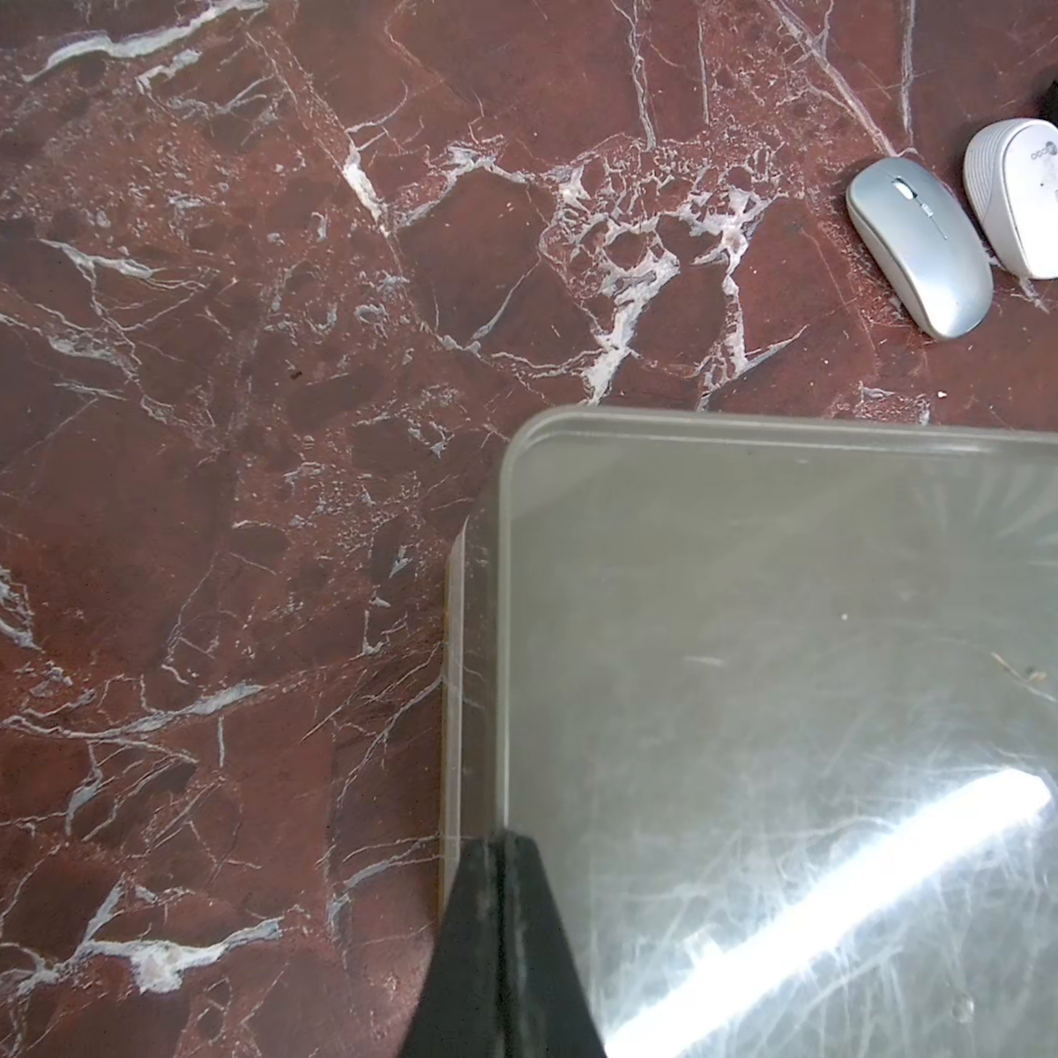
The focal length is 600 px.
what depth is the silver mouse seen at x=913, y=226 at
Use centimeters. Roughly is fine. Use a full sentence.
Looking through the camera, the silver mouse seen at x=913, y=226 is about 35 cm away.
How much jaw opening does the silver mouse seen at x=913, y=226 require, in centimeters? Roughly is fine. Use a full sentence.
From the image, the width of the silver mouse seen at x=913, y=226 is estimated at 6 cm.
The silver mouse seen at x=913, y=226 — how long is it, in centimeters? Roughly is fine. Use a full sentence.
Tip to tip, the silver mouse seen at x=913, y=226 measures about 11 cm.
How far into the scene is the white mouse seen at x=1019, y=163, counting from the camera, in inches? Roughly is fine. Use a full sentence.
From where the picture was taken, the white mouse seen at x=1019, y=163 is about 14 in away.
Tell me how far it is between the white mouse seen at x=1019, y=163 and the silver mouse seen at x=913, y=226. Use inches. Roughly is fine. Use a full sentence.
distance from the white mouse seen at x=1019, y=163 to the silver mouse seen at x=913, y=226 is roughly 3 in
